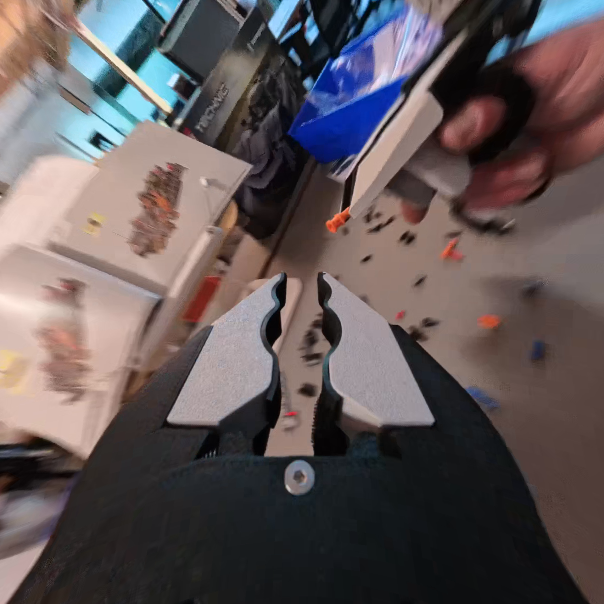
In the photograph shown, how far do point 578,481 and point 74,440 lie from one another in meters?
0.499

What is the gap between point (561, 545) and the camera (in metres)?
0.169

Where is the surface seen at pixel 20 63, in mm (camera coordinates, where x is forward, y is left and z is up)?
(4643, 5162, 4372)

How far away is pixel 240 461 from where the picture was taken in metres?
0.052

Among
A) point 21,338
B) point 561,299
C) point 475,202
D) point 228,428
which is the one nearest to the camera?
point 228,428

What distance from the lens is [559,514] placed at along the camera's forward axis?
0.573ft

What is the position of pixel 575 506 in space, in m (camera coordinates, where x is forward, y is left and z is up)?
(0.172, -0.186, -0.138)

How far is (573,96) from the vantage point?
0.133m

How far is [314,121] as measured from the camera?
47.8 centimetres

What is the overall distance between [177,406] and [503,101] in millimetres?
193

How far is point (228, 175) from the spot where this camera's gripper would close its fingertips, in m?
0.313

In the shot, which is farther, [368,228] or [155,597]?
[368,228]

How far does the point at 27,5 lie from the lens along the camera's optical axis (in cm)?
415.1

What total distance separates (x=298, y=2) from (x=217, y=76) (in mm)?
2479

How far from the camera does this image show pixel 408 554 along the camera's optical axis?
0.040 m

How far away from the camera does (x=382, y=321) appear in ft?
0.318

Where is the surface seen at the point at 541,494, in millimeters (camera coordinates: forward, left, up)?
(183, -173, -139)

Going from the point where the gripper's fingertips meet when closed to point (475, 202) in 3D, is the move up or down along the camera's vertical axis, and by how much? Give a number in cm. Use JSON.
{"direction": "up", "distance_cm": 5.9}

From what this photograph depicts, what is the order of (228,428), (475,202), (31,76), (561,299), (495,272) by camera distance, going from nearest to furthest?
(228,428) → (475,202) → (561,299) → (495,272) → (31,76)

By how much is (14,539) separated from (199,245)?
39.1cm

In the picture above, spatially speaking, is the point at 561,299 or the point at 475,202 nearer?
the point at 475,202

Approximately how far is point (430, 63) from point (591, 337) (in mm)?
235

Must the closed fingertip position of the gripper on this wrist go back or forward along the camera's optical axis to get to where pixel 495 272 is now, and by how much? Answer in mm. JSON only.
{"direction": "forward", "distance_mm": 113}

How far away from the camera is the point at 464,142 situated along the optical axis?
13.2cm

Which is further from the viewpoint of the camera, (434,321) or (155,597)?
(434,321)

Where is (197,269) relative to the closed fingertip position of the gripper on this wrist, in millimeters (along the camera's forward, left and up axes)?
(189, 140, 28)

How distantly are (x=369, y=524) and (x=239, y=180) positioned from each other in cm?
42.0
